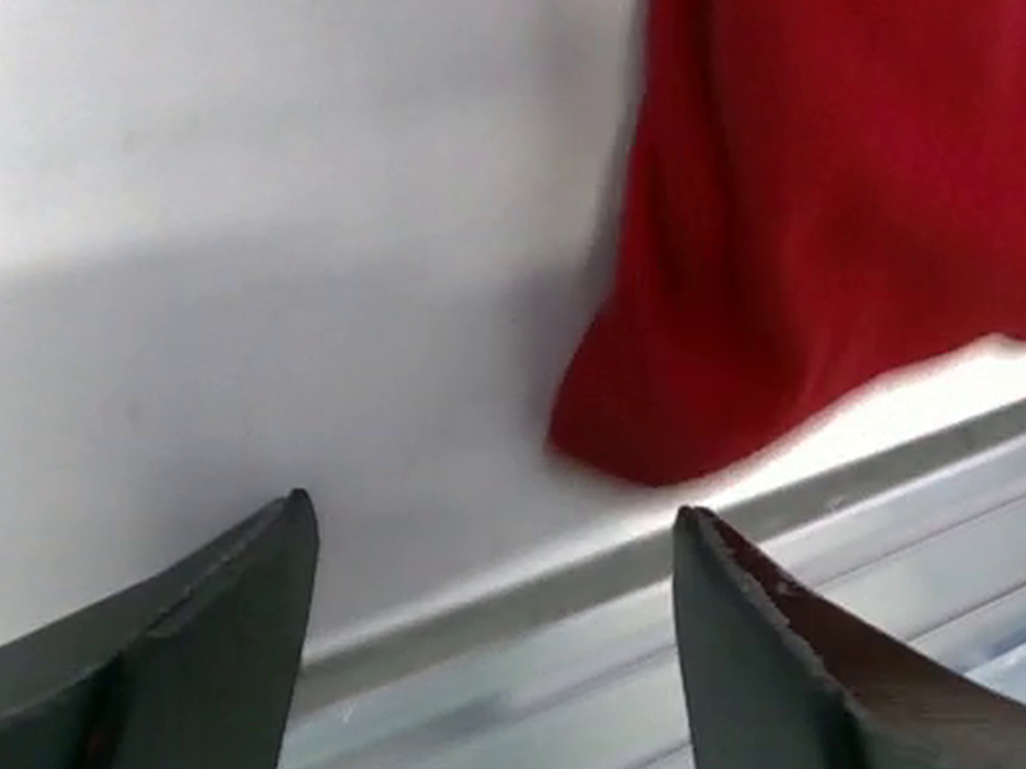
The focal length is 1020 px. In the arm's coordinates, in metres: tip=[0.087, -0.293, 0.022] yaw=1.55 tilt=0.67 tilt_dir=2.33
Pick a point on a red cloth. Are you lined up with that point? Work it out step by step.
Red cloth: pixel (1009, 37)
Going straight down, the gripper lands at: (441, 474)
Gap right in the picture ≈ 0.099 m
Gap up in the picture ≈ 0.065 m
Picture right, in the arm's axes = (cos(yaw), sin(yaw)) = (cos(1.55), sin(1.55)) = (0.021, 1.000)
Picture up, in the arm's axes = (-sin(yaw), cos(yaw)) = (-1.000, 0.021)
Move = gap right × picture right + gap up × picture up = 0.099 × (0.021, 1.000) + 0.065 × (-1.000, 0.021) = (-0.063, 0.100) m
Goal = tip + move = (0.087, -0.293) + (-0.063, 0.100) = (0.024, -0.193) m
Length of the move = √((-0.063)² + 0.100²) = 0.118 m
Lined up (within 0.02 m)? 0.118 ≥ 0.02, so no
